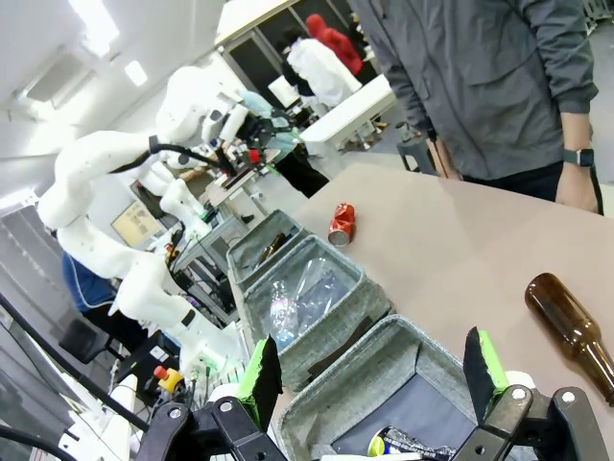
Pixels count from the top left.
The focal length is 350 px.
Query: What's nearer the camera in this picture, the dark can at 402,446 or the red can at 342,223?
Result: the dark can
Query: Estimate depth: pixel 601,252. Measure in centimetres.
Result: about 34.6 centimetres
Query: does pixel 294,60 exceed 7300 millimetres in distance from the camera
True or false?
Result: false
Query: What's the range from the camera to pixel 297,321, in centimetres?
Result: about 65.7 centimetres
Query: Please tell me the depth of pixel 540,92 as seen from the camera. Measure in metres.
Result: about 0.448 metres
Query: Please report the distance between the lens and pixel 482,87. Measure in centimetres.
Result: about 50.6 centimetres
